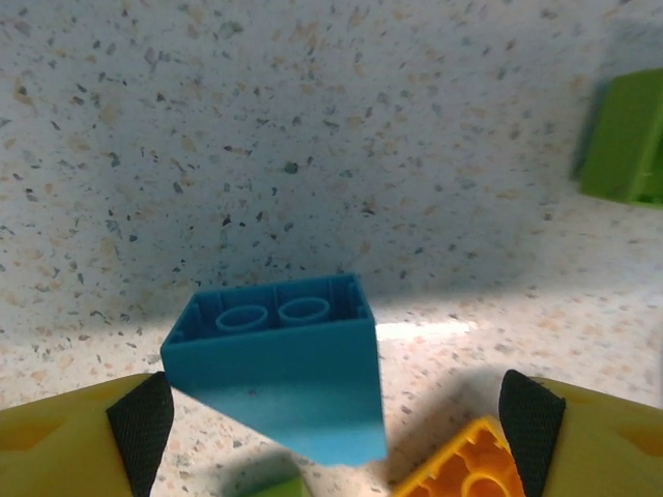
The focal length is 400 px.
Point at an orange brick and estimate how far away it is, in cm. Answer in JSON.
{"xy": [463, 469], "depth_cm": 12.4}
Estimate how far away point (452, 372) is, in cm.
13.1
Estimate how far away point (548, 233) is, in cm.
12.0
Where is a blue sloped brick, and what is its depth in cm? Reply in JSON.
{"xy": [278, 367], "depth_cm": 9.0}
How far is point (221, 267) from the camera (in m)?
0.12
